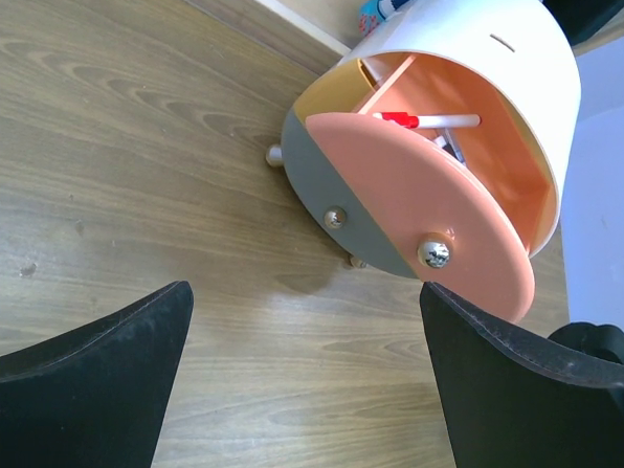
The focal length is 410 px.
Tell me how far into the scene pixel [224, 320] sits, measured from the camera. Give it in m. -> 0.383 meters.
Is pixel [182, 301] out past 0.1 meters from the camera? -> Yes.
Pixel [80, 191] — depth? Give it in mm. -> 327 millimeters.
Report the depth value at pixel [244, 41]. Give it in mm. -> 451 millimeters.
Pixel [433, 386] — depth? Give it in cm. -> 55.0 centimeters.
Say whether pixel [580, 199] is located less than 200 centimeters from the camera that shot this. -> Yes.
